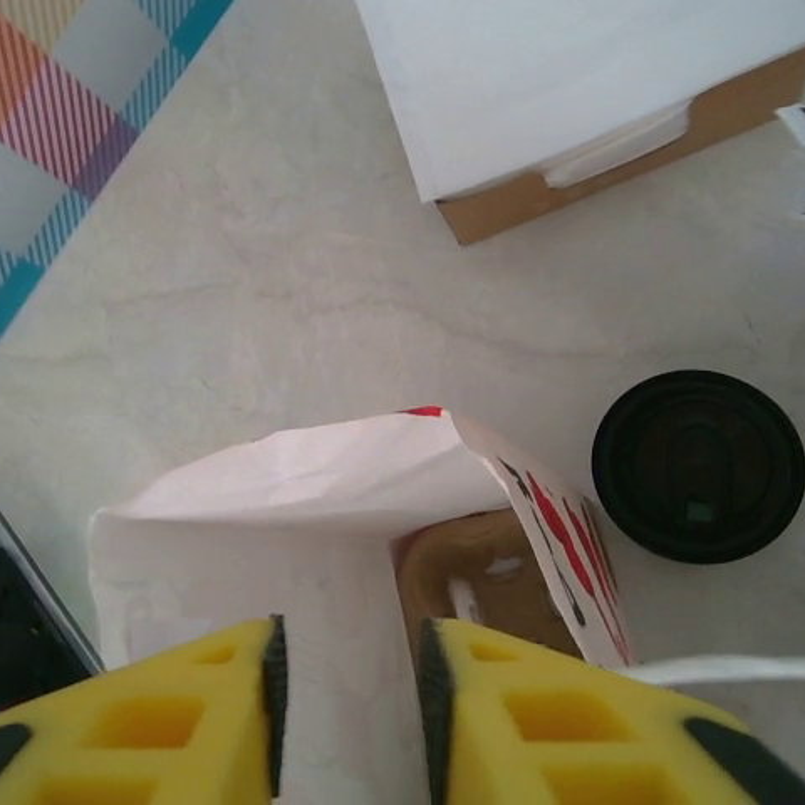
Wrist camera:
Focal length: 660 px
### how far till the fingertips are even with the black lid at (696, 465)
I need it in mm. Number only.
205

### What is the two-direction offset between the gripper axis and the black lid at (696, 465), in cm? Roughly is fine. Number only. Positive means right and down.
(17, 9)

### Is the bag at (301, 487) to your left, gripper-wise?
Yep.

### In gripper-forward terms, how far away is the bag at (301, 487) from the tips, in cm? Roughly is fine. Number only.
9

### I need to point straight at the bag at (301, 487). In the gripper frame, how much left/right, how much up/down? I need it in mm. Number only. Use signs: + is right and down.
(-14, 33)

